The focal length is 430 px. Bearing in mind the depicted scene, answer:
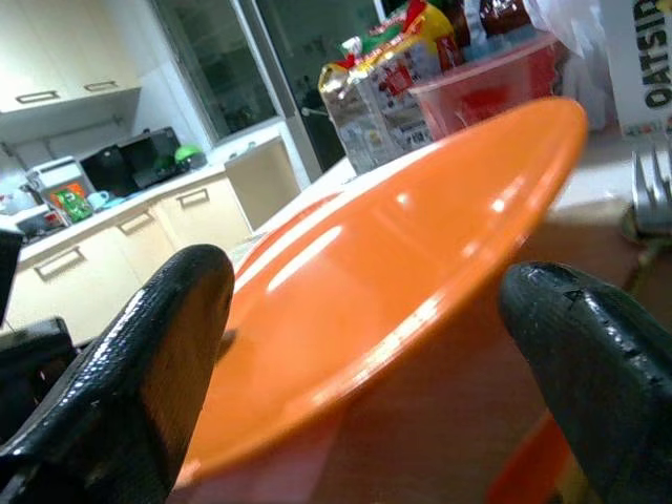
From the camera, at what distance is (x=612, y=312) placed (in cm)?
6.8

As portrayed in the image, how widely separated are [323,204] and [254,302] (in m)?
0.087

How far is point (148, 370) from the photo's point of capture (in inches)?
2.41

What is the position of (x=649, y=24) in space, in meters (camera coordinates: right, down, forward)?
(0.190, -0.135, 0.253)

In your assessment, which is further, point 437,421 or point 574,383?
point 437,421

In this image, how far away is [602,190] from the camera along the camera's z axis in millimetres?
242

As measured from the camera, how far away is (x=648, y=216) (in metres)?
0.173

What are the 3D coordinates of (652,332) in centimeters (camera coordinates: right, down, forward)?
(4.9, 1.3, 6.4)

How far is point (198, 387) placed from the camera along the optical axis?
80mm

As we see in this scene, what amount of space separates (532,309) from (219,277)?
0.066m

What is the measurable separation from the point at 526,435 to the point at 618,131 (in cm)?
28.1

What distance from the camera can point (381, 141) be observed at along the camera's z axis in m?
0.462

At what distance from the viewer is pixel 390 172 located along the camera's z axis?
26.9 centimetres

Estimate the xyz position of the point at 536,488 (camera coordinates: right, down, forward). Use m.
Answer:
(0.049, 0.058, 0.101)

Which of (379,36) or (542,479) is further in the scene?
(379,36)

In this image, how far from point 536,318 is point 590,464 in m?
0.027

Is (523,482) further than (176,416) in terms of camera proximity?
Yes

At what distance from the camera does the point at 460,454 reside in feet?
0.386

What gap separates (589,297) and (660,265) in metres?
0.112

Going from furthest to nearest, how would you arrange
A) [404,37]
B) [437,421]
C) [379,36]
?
[379,36] > [404,37] > [437,421]

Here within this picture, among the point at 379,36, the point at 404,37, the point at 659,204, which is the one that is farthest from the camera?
the point at 379,36

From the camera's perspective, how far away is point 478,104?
321mm

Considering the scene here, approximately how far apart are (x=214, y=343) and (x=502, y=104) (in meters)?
0.303
